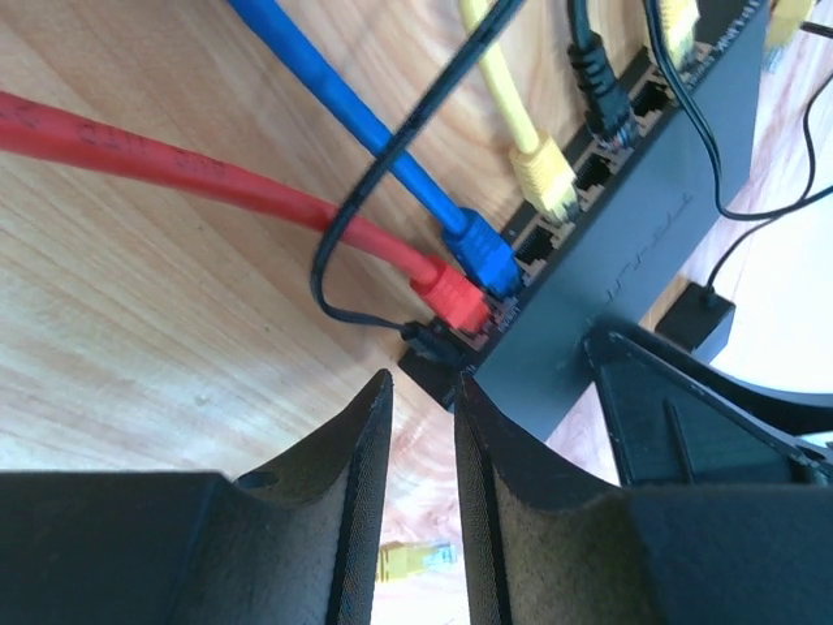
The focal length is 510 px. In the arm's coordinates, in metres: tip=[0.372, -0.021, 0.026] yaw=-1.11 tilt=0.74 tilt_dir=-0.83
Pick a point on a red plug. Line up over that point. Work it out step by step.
Red plug: pixel (452, 296)
Spot straight below the gripper: (384, 354)
Error right in the picture ≈ 0.012 m
Error up in the picture ≈ 0.026 m
Picture right, in the arm's axes = (cos(yaw), sin(yaw)) = (cos(-1.11), sin(-1.11)) = (0.445, -0.896)
Picture up, in the arm's axes = (-sin(yaw), cos(yaw)) = (0.896, 0.445)
Move = error right × picture right + error up × picture up = 0.012 × (0.445, -0.896) + 0.026 × (0.896, 0.445) = (0.029, 0.001) m
Target = tip + move = (0.372, -0.021) + (0.029, 0.001) = (0.401, -0.020) m
Distance to move = √(0.029² + 0.001²) = 0.029 m
Lined up to begin with (within 0.02 m)? 0.029 ≥ 0.02, so no
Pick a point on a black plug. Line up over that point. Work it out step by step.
Black plug: pixel (612, 123)
Spot straight below the gripper: (384, 354)
Error right in the picture ≈ 0.075 m
Error up in the picture ≈ 0.060 m
Picture right, in the arm's axes = (cos(yaw), sin(yaw)) = (cos(-1.11), sin(-1.11)) = (0.445, -0.896)
Picture up, in the arm's axes = (-sin(yaw), cos(yaw)) = (0.896, 0.445)
Move = error right × picture right + error up × picture up = 0.075 × (0.445, -0.896) + 0.060 × (0.896, 0.445) = (0.087, -0.040) m
Target = tip + move = (0.372, -0.021) + (0.087, -0.040) = (0.459, -0.061) m
Distance to move = √(0.087² + (-0.040)²) = 0.096 m
Lined up to begin with (within 0.02 m)? 0.096 ≥ 0.02, so no
